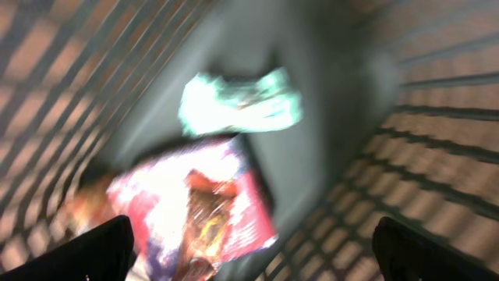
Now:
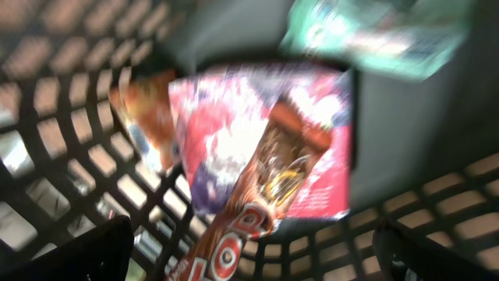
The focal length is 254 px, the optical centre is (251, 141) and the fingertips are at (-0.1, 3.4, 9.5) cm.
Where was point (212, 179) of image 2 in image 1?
[159, 251]
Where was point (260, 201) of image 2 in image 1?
[198, 253]
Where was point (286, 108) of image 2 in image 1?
[196, 175]
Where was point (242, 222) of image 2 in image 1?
[190, 276]
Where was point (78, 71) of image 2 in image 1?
[34, 196]
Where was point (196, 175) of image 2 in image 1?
[145, 252]
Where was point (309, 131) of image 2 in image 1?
[218, 186]
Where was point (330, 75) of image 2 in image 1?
[223, 142]
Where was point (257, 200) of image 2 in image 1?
[197, 253]
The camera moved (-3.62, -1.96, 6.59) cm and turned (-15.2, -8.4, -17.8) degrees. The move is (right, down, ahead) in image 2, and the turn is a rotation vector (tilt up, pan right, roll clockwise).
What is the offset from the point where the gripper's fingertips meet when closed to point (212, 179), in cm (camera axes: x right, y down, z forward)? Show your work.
Same point in image 1: (159, 251)
Lens distortion: small
Corrected for the turn = (159, 251) rotated by (15.2, 8.4, 17.8) degrees = (187, 152)
Disparity in y = 152 − 179 = -27 px
Pixels from centre = 152 − 141 = 11 px
Depth = (focal length × move down − pixels from centre × move ahead) ÷ disparity = (254 × (-1.96) − 11 × 6.59) ÷ (-27) = (-497.84 − 72.49) ÷ (-27) = -570.33 ÷ (-27) = 21.1 cm
Right of the camera = (x − centre x) × depth ÷ focal length = (212 − 251) × 21.1 ÷ 254 = -3.2 cm
Down from the camera = (y − centre y) × depth ÷ focal length = (179 − 141) × 21.1 ÷ 254 = 3.2 cm
Offset = (right, down, depth) − fingertips = (-3.2, 3.2, 21.1) − (-0.1, 3.4, 9.5) = (-3.1, -0.2, 11.6) cm
Between the fingers? no
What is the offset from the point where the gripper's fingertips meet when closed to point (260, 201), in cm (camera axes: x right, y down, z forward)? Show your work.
Same point in image 1: (198, 253)
Lens distortion: small
Corrected for the turn = (198, 253) rotated by (15.2, 8.4, 17.8) degrees = (219, 165)
Disparity in x = 219 − 260 = -41 px
Pixels from centre = 219 − 251 = -32 px
Depth = (focal length × move right − pixels from centre × move ahead) ÷ disparity = (254 × (-3.62) − (-32) × 6.59) ÷ (-41) = (-919.48 − (-210.88)) ÷ (-41) = -708.6 ÷ (-41) = 17.3 cm
Right of the camera = (x − centre x) × depth ÷ focal length = (260 − 251) × 17.3 ÷ 254 = 0.6 cm
Down from the camera = (y − centre y) × depth ÷ focal length = (201 − 141) × 17.3 ÷ 254 = 4.1 cm
Offset = (right, down, depth) − fingertips = (0.6, 4.1, 17.3) − (-0.1, 3.4, 9.5) = (0.7, 0.7, 7.8) cm
Between the fingers? no
